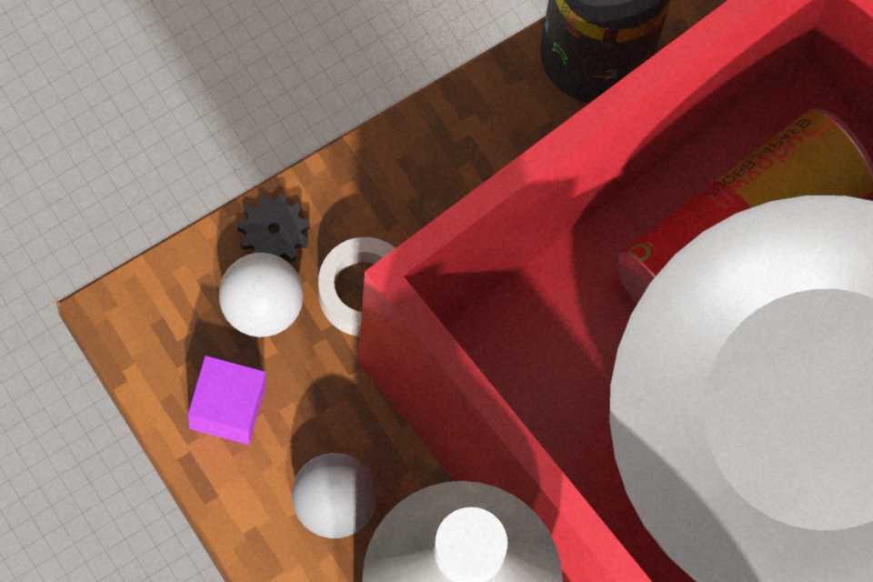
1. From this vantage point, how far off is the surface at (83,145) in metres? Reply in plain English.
2.87 meters.
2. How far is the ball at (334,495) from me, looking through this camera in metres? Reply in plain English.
The camera is 1.81 meters from the ball at (334,495).
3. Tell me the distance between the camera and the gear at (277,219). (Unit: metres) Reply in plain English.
About 1.88 meters.
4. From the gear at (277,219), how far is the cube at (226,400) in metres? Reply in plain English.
Looks like 0.11 meters.
